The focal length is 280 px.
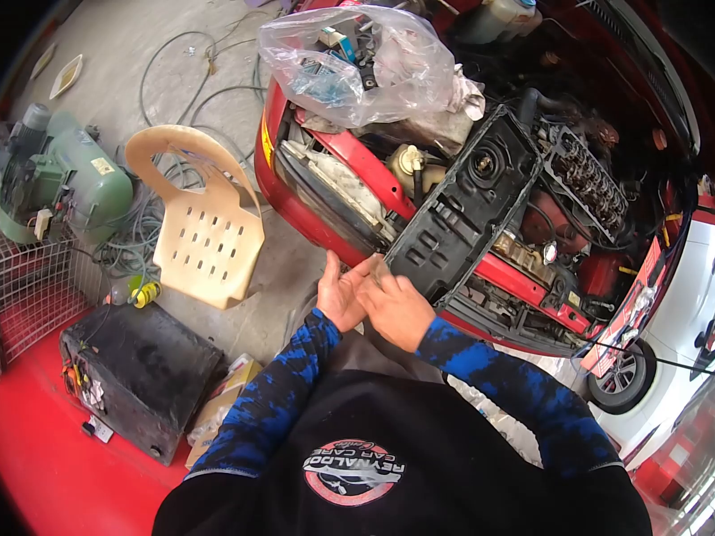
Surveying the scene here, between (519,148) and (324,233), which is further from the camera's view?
(324,233)

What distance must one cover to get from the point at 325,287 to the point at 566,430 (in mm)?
414

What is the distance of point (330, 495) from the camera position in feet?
0.496

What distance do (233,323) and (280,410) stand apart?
1.000 metres

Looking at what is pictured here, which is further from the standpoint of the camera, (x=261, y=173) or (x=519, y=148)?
(x=261, y=173)

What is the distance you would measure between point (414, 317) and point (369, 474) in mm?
236

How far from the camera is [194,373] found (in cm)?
93.6

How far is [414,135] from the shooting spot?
1.574 feet

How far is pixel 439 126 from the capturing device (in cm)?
43.2

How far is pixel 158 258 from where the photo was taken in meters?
0.754

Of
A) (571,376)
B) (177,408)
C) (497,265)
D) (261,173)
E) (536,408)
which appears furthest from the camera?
(571,376)

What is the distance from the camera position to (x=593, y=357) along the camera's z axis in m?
0.626

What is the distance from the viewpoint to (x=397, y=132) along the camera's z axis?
1.635ft

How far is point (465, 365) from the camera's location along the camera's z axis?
33.9 centimetres

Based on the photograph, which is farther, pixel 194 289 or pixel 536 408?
pixel 194 289

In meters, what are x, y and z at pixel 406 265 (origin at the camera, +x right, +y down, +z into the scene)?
(0.087, -0.005, 0.490)

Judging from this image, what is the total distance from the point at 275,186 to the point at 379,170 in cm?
26.5

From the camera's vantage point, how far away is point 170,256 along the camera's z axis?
760 millimetres

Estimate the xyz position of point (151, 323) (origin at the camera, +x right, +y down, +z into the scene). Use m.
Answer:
(-0.954, 0.231, 0.985)

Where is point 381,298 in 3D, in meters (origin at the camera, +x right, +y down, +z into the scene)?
(0.036, 0.046, 0.407)

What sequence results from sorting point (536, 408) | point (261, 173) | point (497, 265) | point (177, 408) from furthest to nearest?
point (177, 408), point (261, 173), point (497, 265), point (536, 408)

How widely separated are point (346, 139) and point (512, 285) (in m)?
0.474

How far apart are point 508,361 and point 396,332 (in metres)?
0.167
